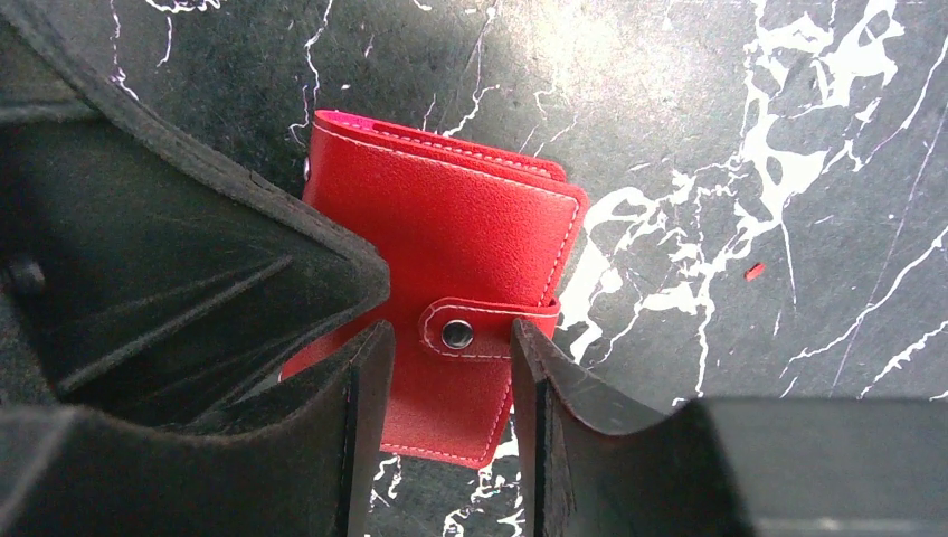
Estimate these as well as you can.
Operator: Work out how far the gripper fingertips are from the red cover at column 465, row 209. No need to be exact. Use a full sentence.
Robot: The Euclidean distance from the gripper fingertips to the red cover is 4 centimetres.
